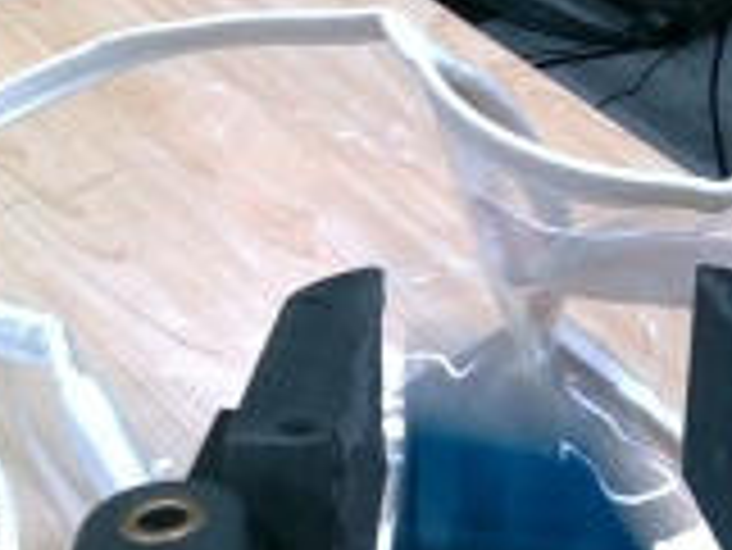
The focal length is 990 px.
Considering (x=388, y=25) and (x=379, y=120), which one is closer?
(x=388, y=25)

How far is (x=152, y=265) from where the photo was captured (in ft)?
1.346

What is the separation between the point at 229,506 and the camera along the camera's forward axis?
6.9 cm

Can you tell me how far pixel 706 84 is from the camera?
170.0 cm

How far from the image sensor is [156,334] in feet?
1.265

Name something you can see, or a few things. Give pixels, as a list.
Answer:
- blue block (511,538)

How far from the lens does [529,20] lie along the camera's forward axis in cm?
174.3

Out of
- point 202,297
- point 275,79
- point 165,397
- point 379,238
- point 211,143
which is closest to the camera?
point 165,397

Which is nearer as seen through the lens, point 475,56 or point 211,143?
point 211,143

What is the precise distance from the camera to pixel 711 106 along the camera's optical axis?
1.656 metres

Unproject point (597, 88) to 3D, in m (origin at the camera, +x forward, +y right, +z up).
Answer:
(1.670, 0.401, 0.320)

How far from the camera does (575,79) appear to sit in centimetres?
168.6

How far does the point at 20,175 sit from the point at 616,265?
30.3cm

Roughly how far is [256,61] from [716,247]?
34.1cm

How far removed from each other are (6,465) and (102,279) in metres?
0.196

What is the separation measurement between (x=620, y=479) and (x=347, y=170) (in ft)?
0.626

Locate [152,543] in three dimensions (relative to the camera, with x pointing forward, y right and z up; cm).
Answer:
(6.6, -1.4, -1.8)

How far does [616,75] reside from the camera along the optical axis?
1.703 metres
